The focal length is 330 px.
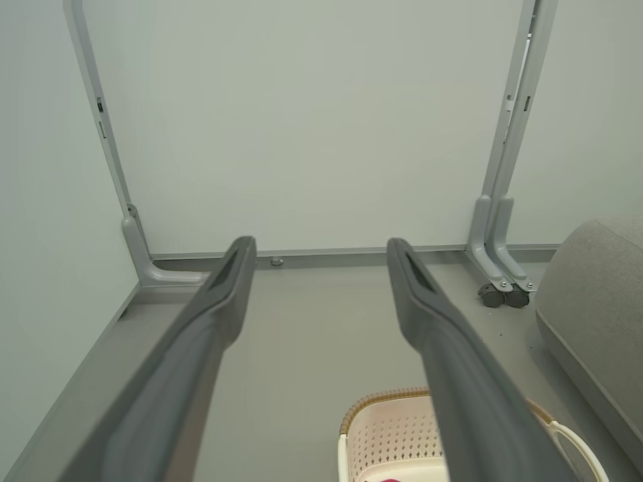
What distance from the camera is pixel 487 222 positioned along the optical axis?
0.93m

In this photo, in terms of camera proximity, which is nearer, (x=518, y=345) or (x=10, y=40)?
(x=10, y=40)

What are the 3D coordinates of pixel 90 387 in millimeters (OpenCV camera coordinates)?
(-466, 297, 637)

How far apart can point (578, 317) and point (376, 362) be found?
37.4 centimetres

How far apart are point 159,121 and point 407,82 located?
0.58 m

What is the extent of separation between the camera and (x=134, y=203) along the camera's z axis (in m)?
0.82

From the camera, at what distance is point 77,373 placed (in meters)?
0.56

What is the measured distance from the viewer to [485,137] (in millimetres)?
823

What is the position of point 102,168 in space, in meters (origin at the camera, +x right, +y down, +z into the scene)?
(-0.445, -0.148, 0.640)

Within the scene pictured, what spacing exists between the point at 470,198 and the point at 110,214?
2.912 feet

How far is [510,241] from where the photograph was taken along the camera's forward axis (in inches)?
38.44

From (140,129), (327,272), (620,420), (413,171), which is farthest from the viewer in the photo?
(327,272)

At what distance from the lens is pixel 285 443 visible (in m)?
0.56

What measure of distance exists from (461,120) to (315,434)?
75.7 cm

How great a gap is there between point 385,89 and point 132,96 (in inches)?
22.52

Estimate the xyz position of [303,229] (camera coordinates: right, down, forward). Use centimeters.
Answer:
(-5.1, -3.1, 90.6)

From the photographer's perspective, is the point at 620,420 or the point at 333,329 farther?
the point at 333,329

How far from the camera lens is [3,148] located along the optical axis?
0.41 m

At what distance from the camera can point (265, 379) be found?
663mm

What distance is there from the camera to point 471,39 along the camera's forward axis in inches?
28.00

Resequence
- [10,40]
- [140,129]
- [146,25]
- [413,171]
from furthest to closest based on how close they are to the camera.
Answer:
[413,171] > [140,129] > [146,25] > [10,40]

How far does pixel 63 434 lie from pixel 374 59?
96.0 cm

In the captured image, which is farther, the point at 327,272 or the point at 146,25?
the point at 327,272
